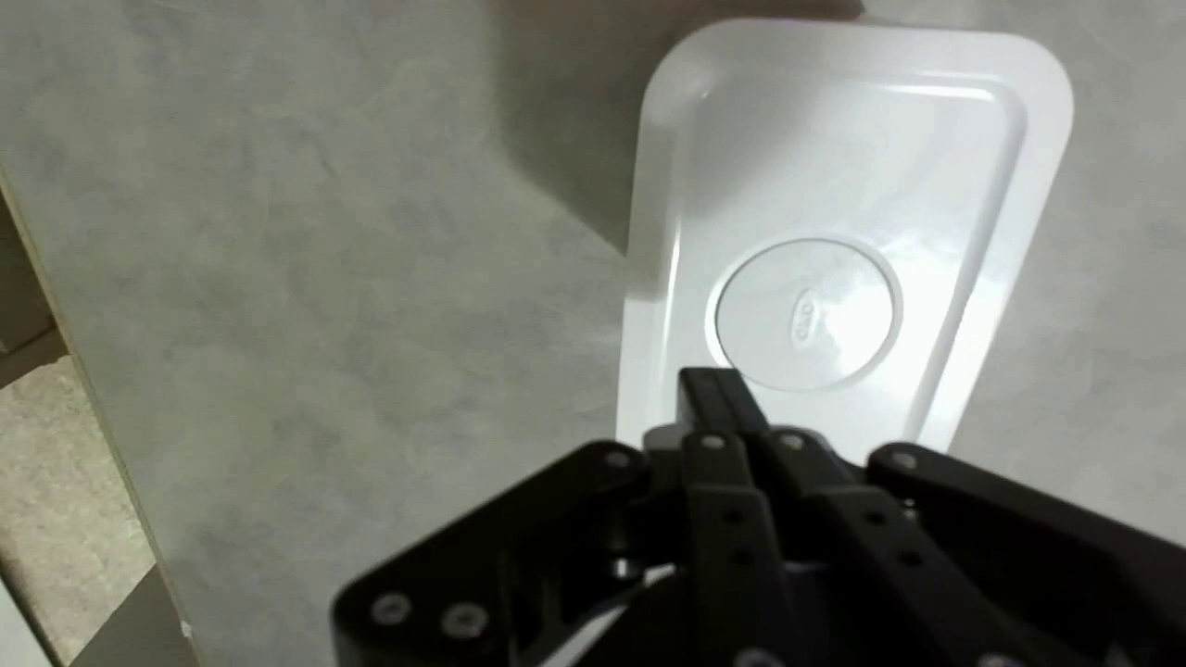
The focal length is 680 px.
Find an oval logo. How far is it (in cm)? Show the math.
Location: (804, 311)
Edges: (806, 290), (806, 348)
Size in pixels = 348 - 290 = 58 px
True size ≈ 3.2 cm
Depth = focal length × true size / size in pixels = 680 × 3.2 / 58 = 37.5 cm
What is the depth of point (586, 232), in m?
0.38
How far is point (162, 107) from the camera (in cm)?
37.0
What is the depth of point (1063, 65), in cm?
30.4
